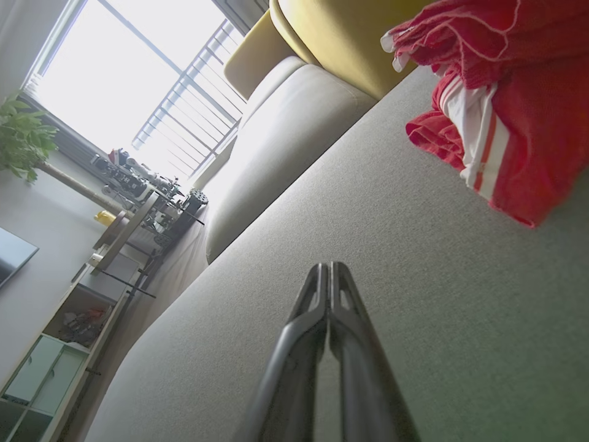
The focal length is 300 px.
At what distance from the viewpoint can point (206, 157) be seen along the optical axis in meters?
3.273

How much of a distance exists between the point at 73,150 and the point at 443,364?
395.8cm

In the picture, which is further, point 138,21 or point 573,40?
point 138,21

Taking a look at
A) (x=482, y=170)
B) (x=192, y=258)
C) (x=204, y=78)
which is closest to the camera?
(x=482, y=170)

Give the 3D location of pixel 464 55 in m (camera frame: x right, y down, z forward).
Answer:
(0.106, -0.104, 0.178)

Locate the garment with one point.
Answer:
(545,104)

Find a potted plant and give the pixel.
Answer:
(8, 135)

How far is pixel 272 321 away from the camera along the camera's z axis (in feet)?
0.900

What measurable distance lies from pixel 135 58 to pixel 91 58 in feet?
1.330

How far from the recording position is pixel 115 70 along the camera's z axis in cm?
291.7

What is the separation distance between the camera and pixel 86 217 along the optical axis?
2848 millimetres

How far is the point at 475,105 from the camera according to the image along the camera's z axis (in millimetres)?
203

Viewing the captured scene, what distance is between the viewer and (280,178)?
0.661 m

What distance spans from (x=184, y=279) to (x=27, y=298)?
1.215m

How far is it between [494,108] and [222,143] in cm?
323.5

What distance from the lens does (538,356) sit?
116mm

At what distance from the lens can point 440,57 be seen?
0.698 ft

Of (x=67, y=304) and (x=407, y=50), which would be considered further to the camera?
(x=67, y=304)

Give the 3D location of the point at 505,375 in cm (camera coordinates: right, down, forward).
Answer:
(9.1, 6.7, 12.1)
